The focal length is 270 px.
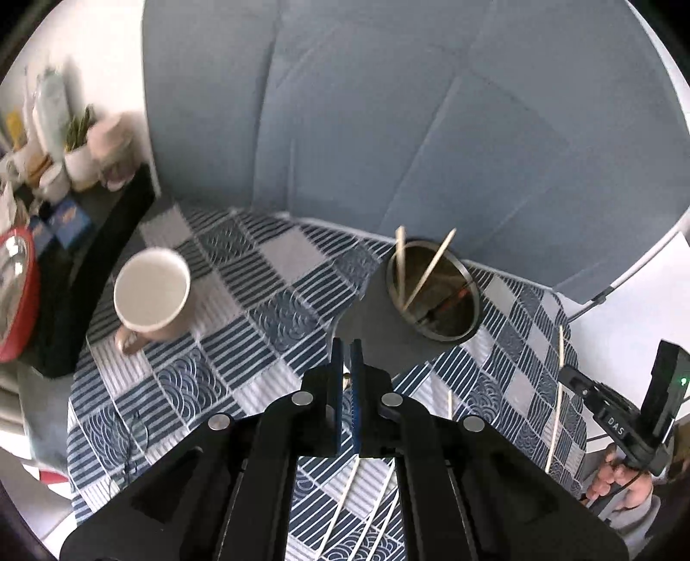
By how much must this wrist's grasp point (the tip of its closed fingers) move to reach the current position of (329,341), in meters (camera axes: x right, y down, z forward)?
(-0.018, 0.043, 0.204)

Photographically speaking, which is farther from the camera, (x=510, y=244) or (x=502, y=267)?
(x=502, y=267)

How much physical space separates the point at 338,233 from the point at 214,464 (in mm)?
405

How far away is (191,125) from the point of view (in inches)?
10.57

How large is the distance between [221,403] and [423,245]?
27.7 cm

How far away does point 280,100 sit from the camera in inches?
9.88

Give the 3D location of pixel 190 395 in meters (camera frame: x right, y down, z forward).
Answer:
(-0.175, 0.131, 0.246)

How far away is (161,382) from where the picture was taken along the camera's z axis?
242 mm

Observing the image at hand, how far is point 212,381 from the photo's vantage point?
266 millimetres

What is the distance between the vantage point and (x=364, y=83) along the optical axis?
0.23m

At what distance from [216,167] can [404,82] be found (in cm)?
27.9

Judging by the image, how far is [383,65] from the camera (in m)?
0.21

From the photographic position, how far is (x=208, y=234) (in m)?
0.36

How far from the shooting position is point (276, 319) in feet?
1.08

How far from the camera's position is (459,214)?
387mm

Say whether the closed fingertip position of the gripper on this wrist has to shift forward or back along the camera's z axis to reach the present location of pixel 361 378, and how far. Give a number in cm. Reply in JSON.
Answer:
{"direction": "back", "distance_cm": 3.6}

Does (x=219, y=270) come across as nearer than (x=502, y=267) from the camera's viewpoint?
Yes

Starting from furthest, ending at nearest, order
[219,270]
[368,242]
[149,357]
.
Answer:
1. [368,242]
2. [219,270]
3. [149,357]

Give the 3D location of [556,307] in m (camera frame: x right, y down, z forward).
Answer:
(0.573, 0.071, 0.543)

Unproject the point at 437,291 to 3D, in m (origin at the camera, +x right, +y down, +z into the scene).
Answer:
(0.101, 0.012, 0.274)

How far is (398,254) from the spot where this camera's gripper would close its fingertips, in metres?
0.12

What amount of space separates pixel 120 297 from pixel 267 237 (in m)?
0.23

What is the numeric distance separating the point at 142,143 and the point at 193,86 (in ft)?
0.45

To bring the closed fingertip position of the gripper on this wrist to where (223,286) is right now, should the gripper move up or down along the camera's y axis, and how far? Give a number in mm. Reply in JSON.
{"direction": "up", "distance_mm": 27}

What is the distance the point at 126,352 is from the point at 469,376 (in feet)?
1.55

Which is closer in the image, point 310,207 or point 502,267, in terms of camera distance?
point 310,207

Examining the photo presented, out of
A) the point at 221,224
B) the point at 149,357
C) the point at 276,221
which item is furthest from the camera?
the point at 276,221
